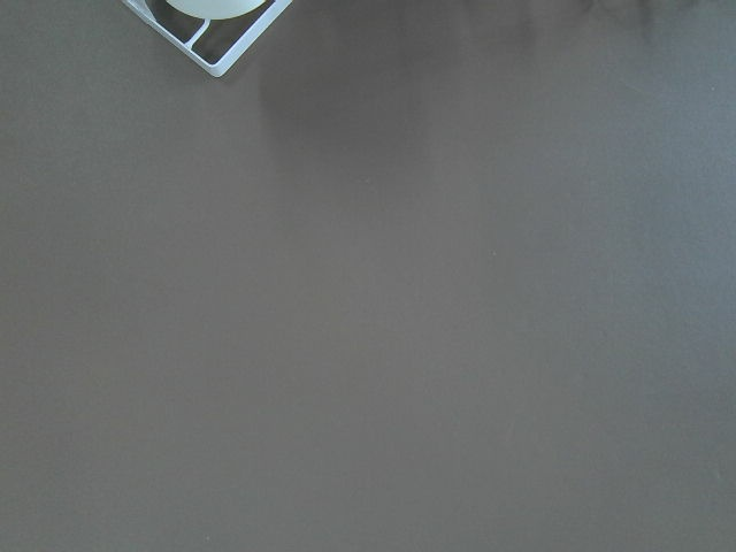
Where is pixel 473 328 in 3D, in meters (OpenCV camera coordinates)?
(0.070, 0.033, 0.357)

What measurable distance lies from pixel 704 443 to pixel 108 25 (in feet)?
1.636

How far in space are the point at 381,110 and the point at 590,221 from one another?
16.4 centimetres

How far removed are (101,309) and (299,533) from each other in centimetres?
19.3

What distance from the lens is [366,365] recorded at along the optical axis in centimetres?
35.2

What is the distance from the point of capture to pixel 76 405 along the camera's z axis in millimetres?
343

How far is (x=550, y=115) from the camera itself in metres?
0.379

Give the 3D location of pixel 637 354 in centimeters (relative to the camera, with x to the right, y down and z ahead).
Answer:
(18.0, 5.1, 35.8)

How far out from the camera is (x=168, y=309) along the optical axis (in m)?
0.353

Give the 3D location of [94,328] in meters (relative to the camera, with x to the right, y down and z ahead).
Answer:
(-0.179, 0.032, 0.350)

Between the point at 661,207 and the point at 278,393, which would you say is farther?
the point at 661,207

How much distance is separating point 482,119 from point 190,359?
10.16 inches

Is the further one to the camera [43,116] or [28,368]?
[43,116]

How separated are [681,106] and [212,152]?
334mm

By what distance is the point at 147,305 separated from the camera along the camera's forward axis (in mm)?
353

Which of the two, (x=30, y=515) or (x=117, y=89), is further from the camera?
(x=117, y=89)

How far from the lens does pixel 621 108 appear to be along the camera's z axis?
1.249 ft

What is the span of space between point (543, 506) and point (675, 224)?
21.2cm

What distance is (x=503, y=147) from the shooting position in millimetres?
374

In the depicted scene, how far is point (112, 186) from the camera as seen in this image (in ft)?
1.190

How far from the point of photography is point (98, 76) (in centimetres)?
37.3
